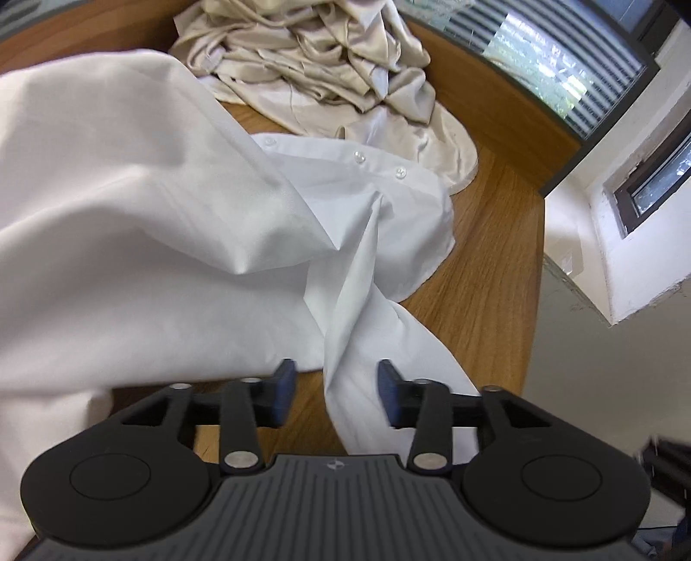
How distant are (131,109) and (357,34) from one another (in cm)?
33.3

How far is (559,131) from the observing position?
389 mm

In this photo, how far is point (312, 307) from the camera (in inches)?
7.54

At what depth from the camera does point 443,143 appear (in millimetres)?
395

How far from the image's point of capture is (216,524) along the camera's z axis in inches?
1.66

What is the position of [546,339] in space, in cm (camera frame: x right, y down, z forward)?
(50.2, 12.5, 67.7)

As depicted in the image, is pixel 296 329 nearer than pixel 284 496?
No

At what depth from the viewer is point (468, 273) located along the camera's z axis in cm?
29.2

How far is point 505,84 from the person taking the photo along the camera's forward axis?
388mm

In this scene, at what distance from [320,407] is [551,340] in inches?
28.31

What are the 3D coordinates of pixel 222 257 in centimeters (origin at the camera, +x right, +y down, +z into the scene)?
(-5.5, -1.4, 14.5)

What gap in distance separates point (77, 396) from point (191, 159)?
11.7cm

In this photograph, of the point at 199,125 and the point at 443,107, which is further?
the point at 443,107

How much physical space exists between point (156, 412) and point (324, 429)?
12.0cm

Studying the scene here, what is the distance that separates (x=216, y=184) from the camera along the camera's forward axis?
139 millimetres

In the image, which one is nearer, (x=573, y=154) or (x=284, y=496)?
(x=284, y=496)

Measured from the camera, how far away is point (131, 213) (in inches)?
4.45

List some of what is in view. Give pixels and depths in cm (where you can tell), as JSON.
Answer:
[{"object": "window", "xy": [648, 185]}, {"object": "wooden table", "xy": [488, 275], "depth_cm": 30.1}, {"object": "white shirt", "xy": [142, 207], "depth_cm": 11.7}]
